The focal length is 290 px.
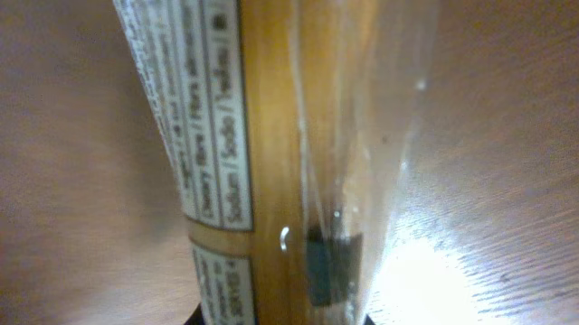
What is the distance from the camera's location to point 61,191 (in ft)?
0.600

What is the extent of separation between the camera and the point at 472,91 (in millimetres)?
174

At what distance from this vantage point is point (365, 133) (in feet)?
0.594

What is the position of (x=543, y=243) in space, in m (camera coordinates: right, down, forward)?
(0.174, 0.055, 0.197)

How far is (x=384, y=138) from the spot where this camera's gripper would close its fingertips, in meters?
0.117

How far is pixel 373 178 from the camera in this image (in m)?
0.186

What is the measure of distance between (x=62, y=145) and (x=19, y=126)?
1.04 inches

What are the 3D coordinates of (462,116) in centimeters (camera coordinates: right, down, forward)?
(10.7, -2.7, 17.7)

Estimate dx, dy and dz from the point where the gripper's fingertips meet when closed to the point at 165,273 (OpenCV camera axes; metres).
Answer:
(-0.082, 0.041, 0.101)

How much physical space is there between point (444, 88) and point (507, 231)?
0.354ft

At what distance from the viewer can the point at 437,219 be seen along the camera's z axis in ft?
0.628

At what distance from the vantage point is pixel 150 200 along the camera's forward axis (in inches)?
7.29

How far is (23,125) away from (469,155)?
272 mm

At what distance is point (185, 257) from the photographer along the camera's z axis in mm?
194

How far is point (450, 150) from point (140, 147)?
19.0 cm

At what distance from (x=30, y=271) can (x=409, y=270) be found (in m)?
0.255

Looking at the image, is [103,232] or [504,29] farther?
[103,232]

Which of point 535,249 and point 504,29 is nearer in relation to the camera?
point 504,29

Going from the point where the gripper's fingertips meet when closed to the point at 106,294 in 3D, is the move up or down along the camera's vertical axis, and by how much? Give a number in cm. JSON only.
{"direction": "down", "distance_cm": 5.7}

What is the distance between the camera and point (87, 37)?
0.537 feet

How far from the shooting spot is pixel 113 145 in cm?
17.7

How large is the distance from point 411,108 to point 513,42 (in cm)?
6.8

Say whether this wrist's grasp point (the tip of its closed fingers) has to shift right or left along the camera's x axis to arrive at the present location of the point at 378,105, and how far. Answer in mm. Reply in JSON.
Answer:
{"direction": "right", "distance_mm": 56}

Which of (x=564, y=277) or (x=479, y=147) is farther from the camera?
(x=564, y=277)

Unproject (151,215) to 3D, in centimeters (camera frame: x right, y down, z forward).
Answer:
(-8.7, 3.4, 18.7)
